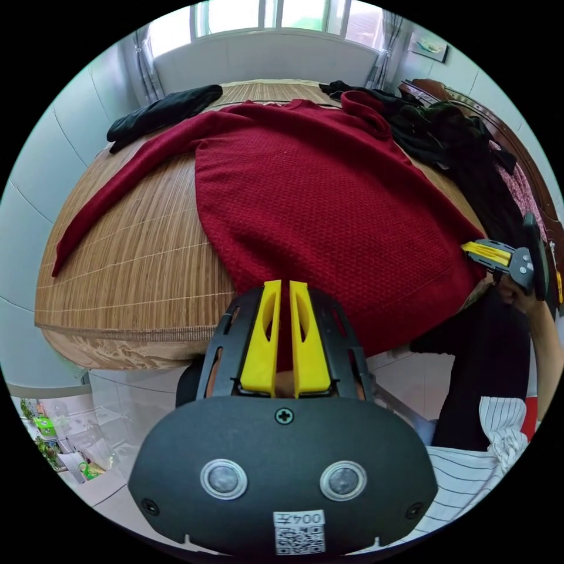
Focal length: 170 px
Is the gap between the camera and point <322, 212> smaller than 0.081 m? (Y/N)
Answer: N
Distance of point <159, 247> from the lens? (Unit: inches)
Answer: 7.3 in
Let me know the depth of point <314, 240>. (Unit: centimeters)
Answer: 17.5 cm
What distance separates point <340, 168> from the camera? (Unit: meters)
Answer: 0.226 m
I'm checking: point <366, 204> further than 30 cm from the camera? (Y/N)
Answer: N
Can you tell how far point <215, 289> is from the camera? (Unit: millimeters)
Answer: 171 mm
